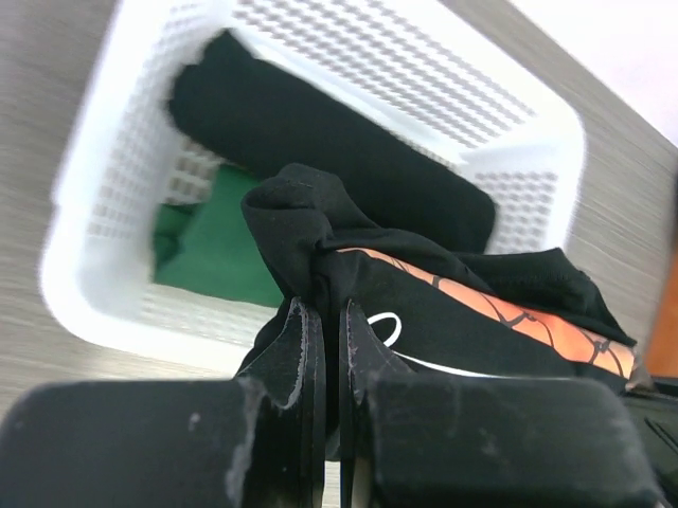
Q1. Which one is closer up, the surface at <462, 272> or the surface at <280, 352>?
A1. surface at <280, 352>

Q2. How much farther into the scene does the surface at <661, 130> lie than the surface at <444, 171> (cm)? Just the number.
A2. 24

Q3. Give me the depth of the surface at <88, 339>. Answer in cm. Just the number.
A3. 20

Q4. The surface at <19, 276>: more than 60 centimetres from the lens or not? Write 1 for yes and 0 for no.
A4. 0

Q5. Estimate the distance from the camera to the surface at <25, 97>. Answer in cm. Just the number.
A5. 27

